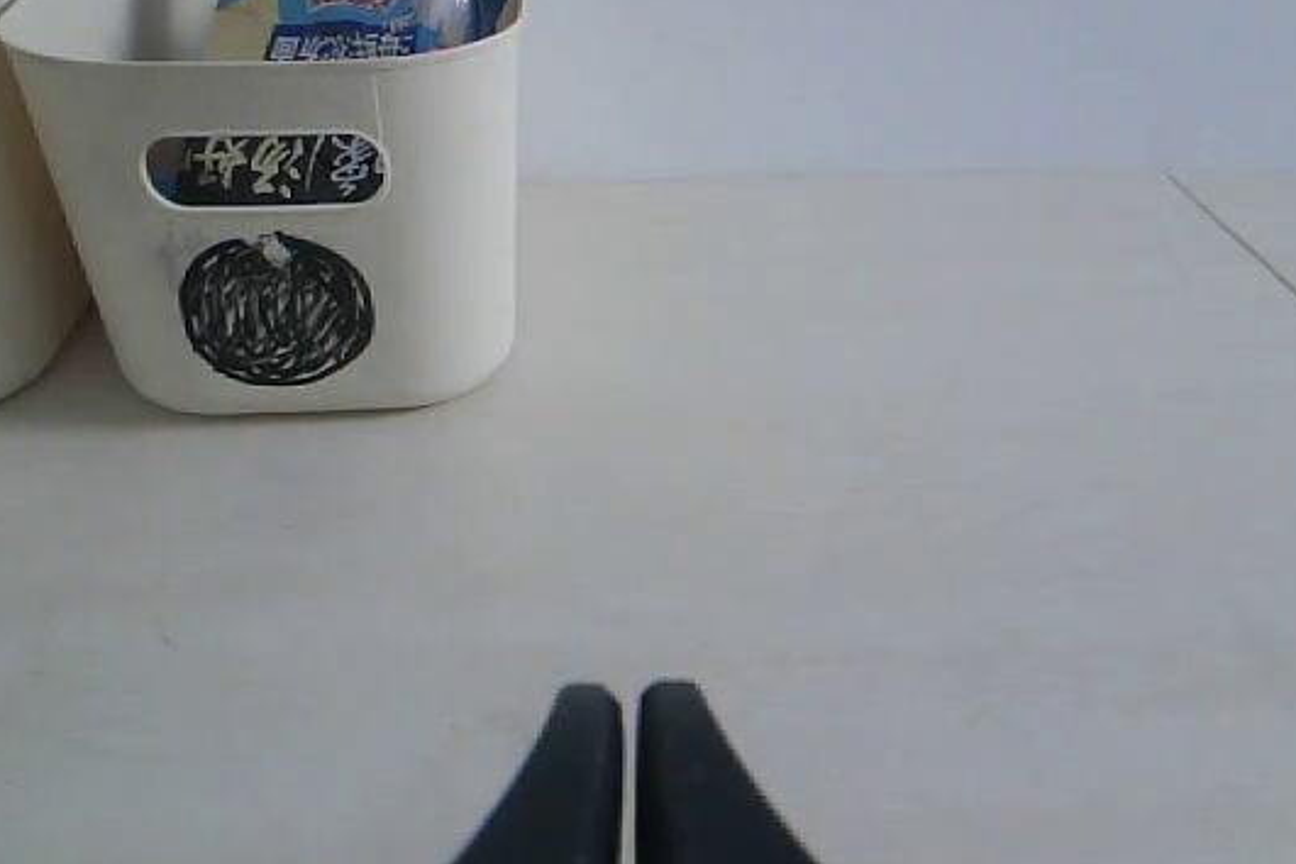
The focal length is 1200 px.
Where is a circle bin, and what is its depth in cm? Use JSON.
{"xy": [442, 225], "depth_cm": 42.7}
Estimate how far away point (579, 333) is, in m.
0.53
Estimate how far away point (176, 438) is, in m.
0.46
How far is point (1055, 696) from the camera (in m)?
0.35
